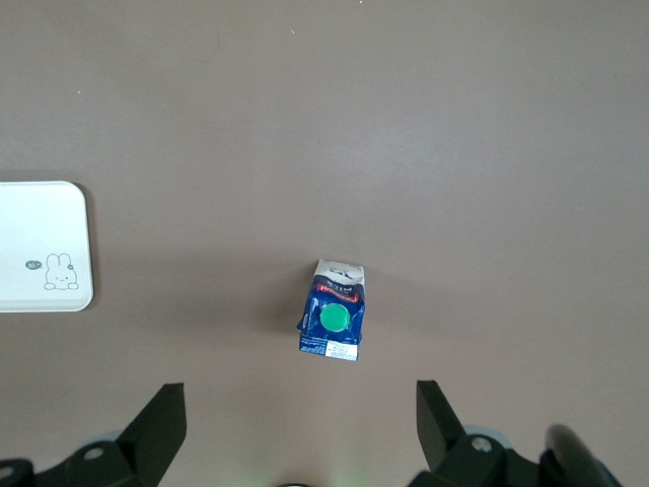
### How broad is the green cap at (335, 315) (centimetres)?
About 3.5 centimeters

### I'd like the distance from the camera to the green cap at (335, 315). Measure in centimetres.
About 46.5 centimeters

